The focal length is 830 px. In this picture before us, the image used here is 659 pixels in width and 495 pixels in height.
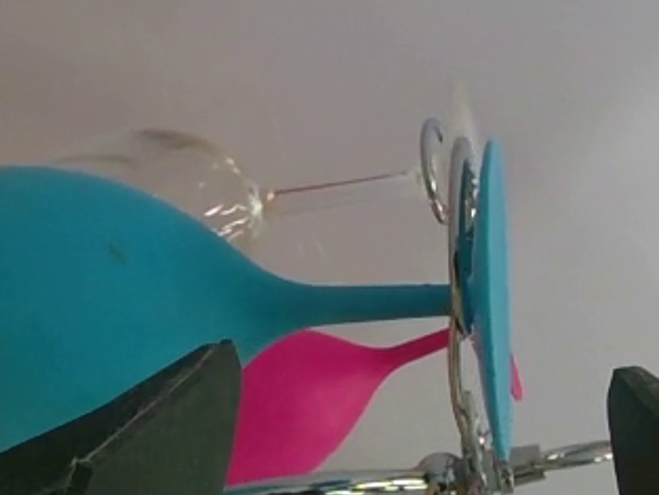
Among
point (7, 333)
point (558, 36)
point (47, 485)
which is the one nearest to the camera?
point (47, 485)

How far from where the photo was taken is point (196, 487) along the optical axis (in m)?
0.13

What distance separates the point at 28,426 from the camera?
0.20m

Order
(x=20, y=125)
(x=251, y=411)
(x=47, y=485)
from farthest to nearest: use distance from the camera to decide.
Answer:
(x=20, y=125)
(x=251, y=411)
(x=47, y=485)

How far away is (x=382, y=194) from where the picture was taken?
0.53 meters

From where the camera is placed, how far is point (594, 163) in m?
0.52

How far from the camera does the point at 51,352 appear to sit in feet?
0.65

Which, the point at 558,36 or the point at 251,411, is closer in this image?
the point at 251,411

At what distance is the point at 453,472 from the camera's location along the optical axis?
0.27m

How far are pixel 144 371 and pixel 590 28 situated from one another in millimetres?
377

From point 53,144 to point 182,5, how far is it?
122 mm

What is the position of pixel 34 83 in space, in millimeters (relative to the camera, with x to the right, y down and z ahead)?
(-174, -98, 516)

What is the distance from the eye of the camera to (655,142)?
0.51 m

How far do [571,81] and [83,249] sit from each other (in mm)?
369

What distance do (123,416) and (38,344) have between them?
0.09 m

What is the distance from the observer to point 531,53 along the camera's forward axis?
19.19 inches

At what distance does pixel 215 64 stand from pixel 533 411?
335 millimetres

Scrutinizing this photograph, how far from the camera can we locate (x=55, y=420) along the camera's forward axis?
0.20m

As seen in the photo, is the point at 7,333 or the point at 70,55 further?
the point at 70,55

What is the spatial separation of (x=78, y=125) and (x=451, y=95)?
0.751ft

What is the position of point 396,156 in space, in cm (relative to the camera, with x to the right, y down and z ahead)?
(4.3, -5.7, 52.1)

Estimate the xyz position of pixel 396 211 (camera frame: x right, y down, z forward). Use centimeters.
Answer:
(4.5, -2.3, 53.8)
